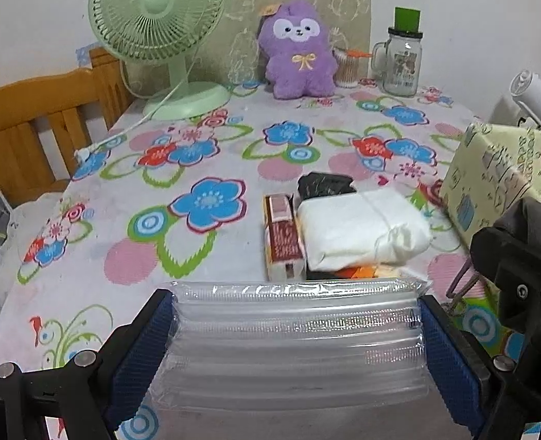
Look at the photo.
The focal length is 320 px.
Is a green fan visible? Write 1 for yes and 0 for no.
1

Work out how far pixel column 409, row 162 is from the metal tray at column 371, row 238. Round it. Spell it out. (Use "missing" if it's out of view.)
missing

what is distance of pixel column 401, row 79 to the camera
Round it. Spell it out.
fifty-five centimetres

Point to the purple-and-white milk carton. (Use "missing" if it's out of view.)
missing

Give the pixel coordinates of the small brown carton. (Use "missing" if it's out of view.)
column 283, row 243

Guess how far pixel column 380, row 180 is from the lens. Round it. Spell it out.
thirty-four centimetres

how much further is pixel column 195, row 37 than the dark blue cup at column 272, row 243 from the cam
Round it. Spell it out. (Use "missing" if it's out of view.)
missing

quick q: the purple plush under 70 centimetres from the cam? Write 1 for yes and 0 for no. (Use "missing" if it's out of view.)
1

